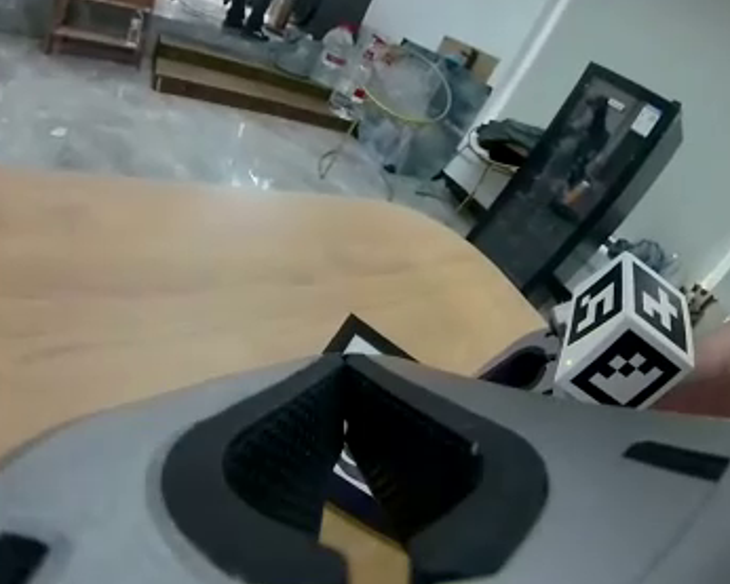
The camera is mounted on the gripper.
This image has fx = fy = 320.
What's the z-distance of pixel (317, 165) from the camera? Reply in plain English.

1.58 metres from the camera.

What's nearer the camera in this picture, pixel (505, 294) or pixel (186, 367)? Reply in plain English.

Going with pixel (186, 367).

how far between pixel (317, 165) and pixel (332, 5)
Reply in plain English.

I'd say 1.83 metres.

